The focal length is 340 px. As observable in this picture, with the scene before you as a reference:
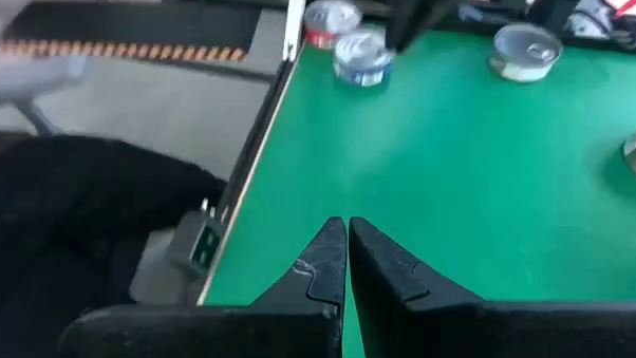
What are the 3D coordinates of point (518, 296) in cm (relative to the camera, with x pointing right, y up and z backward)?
(19.1, -11.2, -32.3)

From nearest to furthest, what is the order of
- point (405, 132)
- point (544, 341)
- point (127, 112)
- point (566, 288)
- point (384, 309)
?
1. point (544, 341)
2. point (384, 309)
3. point (566, 288)
4. point (405, 132)
5. point (127, 112)

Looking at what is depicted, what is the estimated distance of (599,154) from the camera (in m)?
0.401

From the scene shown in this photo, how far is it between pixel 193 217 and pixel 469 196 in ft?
0.956

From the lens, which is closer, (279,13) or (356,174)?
(356,174)

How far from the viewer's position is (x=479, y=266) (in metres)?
0.339

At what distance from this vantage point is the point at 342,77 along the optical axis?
484mm

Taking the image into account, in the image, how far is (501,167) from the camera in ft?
1.304

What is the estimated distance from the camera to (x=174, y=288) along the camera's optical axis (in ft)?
1.110

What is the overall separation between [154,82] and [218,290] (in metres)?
1.442

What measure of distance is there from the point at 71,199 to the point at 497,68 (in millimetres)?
716

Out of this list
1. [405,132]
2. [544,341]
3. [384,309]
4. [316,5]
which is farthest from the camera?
[316,5]

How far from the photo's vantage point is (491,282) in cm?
33.1

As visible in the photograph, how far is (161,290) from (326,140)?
0.247m

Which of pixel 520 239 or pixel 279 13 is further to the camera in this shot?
pixel 279 13

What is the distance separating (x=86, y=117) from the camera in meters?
1.418

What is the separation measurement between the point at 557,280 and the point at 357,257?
13.25 inches

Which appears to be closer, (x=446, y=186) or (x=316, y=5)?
(x=446, y=186)

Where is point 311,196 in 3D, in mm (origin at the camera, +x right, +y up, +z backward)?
(-8, -20, -389)

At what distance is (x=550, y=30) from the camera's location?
1.634ft

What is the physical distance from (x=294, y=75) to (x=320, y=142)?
128 millimetres

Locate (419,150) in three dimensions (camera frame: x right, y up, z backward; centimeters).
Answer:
(12.4, 3.5, -41.6)

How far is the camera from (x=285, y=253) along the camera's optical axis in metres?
0.355
